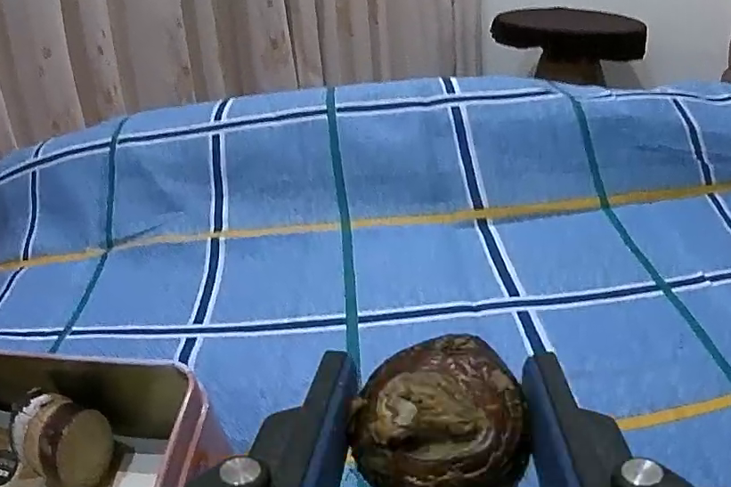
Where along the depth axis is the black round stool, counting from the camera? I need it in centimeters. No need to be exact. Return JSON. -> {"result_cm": 190}
